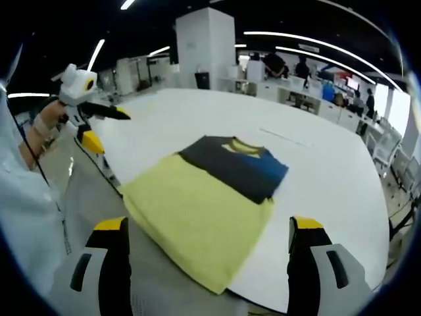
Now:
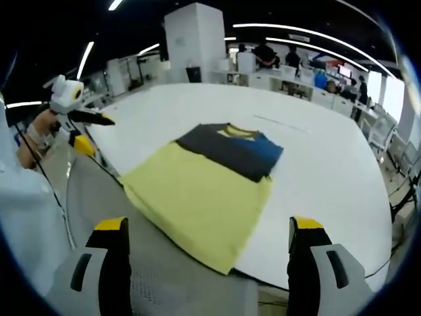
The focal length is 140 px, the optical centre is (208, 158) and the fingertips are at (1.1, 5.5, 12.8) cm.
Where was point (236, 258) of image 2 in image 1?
[230, 279]
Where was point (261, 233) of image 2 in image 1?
[258, 256]
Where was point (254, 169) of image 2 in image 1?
[257, 189]
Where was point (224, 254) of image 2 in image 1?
[219, 274]
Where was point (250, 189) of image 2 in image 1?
[251, 211]
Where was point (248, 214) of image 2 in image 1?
[247, 237]
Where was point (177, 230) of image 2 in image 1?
[173, 245]
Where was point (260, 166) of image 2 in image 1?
[263, 187]
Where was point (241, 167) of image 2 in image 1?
[243, 186]
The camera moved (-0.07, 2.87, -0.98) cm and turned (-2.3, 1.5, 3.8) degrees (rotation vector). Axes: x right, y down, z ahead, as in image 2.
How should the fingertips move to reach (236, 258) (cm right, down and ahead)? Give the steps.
Same point in image 1: (230, 279)
Lens distortion: too large to triangulate
Depth ≈ 19.1 cm
Right of the camera ≈ 4.8 cm
Down from the camera ≈ 17.2 cm
Offset = (right, down, depth) - fingertips = (4.8, 17.2, 19.1) - (1.1, 5.5, 12.8) = (3.7, 11.7, 6.3) cm
Between the fingers? no
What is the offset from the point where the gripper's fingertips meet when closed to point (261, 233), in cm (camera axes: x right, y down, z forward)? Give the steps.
Same point in image 1: (258, 256)
Lens distortion: too large to triangulate
Depth ≈ 22.3 cm
Right of the camera ≈ 10.1 cm
Down from the camera ≈ 14.3 cm
Offset = (right, down, depth) - fingertips = (10.1, 14.3, 22.3) - (1.1, 5.5, 12.8) = (9.0, 8.8, 9.5) cm
Between the fingers? no
